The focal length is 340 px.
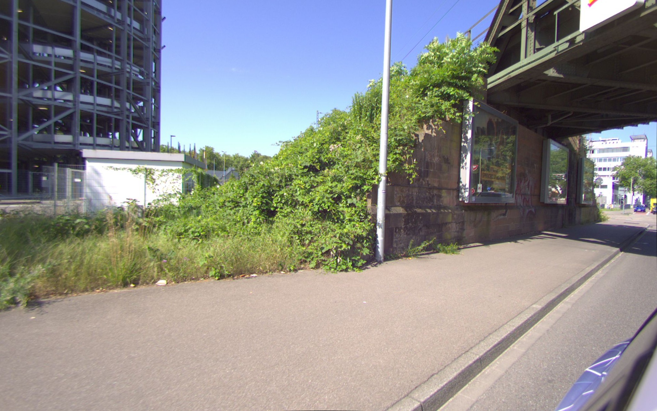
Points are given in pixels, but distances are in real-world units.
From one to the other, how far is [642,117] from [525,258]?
1318cm

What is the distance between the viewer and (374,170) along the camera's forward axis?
7.32 meters

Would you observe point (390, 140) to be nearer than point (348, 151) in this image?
Yes

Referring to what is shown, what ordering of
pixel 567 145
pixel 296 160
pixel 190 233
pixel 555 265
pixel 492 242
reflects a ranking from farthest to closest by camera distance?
pixel 567 145 → pixel 492 242 → pixel 296 160 → pixel 555 265 → pixel 190 233

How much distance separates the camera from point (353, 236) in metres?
6.38

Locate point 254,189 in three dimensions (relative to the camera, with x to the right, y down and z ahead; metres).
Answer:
(-1.58, -0.26, 7.67)

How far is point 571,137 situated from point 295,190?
20.7 m

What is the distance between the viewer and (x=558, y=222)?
17.4 metres

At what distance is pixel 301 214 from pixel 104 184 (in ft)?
25.7

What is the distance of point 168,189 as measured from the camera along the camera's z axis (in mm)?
11725

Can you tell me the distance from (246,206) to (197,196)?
264 cm

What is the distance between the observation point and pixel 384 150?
302 inches

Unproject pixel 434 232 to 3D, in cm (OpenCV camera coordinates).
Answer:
(276, 74, 852)

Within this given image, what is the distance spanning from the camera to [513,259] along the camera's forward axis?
25.1ft

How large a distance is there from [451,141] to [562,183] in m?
11.2

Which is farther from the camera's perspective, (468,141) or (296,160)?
(468,141)

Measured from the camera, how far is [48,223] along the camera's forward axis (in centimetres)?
639

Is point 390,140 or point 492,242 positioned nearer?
point 390,140

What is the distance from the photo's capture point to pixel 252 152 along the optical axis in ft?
29.4

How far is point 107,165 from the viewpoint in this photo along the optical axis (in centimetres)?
1138

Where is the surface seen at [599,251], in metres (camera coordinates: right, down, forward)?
(7.81, 1.37, 9.64)

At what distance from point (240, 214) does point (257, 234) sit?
2.72ft

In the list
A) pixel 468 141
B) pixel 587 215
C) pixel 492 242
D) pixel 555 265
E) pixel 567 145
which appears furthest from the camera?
pixel 587 215
